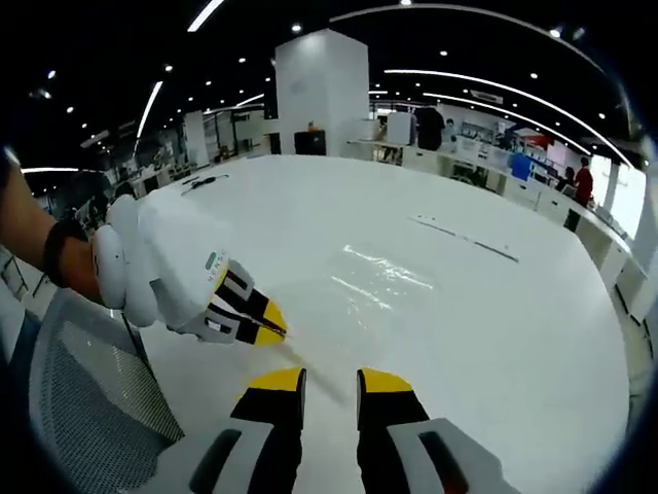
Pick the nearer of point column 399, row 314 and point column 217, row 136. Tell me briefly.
Point column 399, row 314 is the nearer one.

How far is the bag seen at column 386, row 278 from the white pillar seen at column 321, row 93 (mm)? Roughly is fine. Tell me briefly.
Around 2691 millimeters, point to point.

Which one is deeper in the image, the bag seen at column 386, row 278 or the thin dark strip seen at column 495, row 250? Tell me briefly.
The thin dark strip is more distant.

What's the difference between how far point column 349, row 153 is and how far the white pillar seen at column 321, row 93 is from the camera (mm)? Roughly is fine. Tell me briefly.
It's 527 millimeters deeper.

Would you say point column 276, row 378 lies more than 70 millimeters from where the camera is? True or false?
True.

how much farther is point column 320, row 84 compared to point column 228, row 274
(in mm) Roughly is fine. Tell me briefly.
It's 1799 millimeters deeper.

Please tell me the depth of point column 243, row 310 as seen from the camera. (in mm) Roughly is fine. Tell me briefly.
It's about 191 millimeters away.

